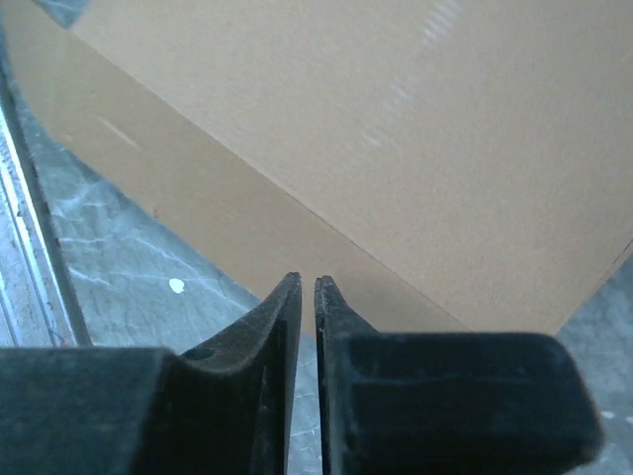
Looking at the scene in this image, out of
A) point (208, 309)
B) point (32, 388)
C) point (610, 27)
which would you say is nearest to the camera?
point (32, 388)

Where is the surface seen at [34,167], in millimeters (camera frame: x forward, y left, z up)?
(261, 197, 45)

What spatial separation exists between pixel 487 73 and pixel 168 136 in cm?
14.3

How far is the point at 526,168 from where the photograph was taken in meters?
0.160

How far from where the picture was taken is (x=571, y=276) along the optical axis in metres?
0.160

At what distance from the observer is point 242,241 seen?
0.187 m

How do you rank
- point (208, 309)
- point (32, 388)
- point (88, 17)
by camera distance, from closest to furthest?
point (32, 388) → point (88, 17) → point (208, 309)

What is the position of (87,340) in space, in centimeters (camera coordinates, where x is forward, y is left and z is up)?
(26.3, 16.2, -7.3)

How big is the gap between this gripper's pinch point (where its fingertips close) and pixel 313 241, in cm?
2.9

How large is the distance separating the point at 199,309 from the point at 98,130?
0.395 ft

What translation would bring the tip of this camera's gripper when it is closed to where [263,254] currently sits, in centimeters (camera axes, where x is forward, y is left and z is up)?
(3.6, 2.6, 0.7)

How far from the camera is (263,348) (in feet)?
0.260

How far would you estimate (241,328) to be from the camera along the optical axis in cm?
9.2

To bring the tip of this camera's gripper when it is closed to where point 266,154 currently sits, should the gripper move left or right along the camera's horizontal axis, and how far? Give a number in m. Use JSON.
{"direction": "left", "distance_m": 0.022}

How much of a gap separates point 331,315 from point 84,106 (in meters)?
0.171

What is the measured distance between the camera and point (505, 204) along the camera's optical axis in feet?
0.530

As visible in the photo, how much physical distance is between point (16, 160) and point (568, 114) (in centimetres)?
32.5

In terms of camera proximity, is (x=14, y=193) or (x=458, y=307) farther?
(x=14, y=193)

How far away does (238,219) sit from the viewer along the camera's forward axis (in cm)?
18.3

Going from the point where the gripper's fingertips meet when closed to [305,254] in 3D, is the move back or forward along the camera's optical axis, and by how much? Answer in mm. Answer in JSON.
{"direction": "forward", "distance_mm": 29}

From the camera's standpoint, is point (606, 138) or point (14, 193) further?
point (14, 193)

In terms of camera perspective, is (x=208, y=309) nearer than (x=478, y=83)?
No

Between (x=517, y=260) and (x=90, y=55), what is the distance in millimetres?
213

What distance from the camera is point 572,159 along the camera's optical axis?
158 millimetres

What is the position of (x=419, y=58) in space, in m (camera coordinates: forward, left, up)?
(0.163, -0.040, 0.074)

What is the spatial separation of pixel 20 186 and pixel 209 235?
0.168 metres

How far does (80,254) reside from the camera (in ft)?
0.851
